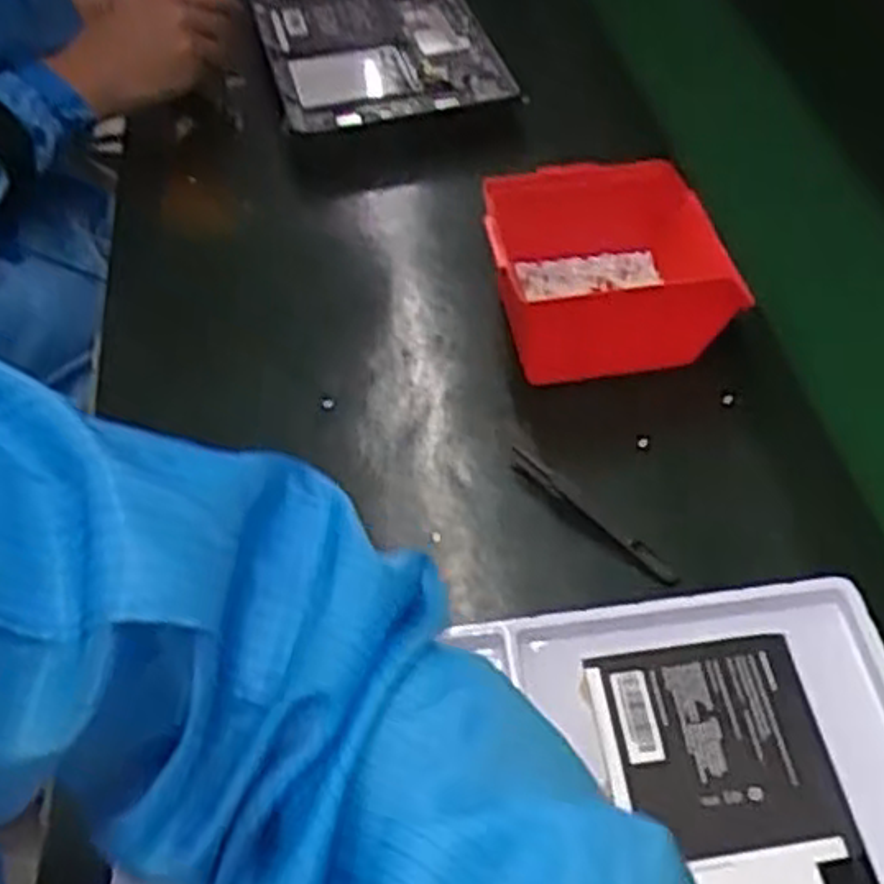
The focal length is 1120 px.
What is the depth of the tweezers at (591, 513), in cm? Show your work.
Edges: (511, 453), (678, 583)
Real size across the line of sight ≈ 10.6 cm
Apparent size = √((678 - 511)² + (583 - 453)²) = 212 px
Depth = focal length × real size / apparent size = 1120 × 10.6 / 212 = 56.0 cm
